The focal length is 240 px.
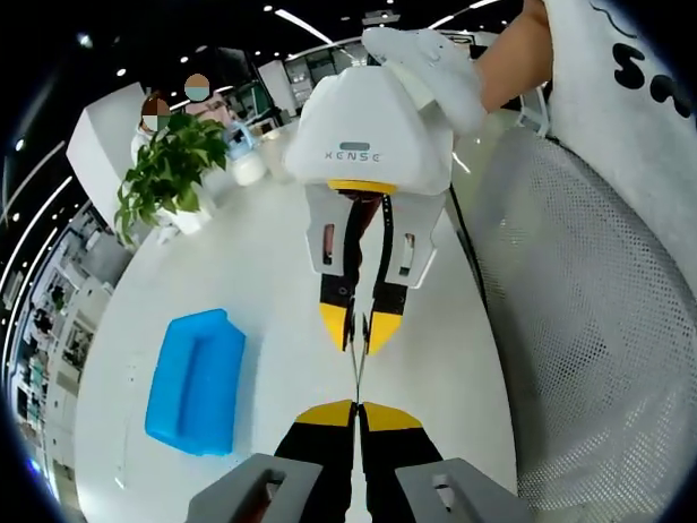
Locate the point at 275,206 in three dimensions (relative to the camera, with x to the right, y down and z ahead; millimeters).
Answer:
(-153, -117, 477)

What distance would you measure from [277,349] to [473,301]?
0.219 metres

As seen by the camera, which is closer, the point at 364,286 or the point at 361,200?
the point at 361,200

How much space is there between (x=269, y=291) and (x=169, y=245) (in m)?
0.537

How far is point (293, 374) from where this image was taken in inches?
8.69

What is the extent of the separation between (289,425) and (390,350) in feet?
0.410

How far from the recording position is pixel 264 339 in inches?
10.28

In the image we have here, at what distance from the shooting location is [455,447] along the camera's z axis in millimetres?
133

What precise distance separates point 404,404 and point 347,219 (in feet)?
0.519

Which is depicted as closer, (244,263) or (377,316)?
(377,316)

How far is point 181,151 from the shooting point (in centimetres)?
40.5

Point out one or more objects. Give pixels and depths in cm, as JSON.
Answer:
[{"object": "tweezers", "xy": [355, 375], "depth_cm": 20.2}]

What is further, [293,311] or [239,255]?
[239,255]

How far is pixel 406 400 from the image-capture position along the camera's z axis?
0.575 ft

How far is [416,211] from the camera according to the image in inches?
5.72

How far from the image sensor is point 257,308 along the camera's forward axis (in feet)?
0.979

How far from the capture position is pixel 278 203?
48.5 cm

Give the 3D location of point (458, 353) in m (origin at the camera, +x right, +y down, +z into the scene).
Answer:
(0.101, 0.083, 0.189)
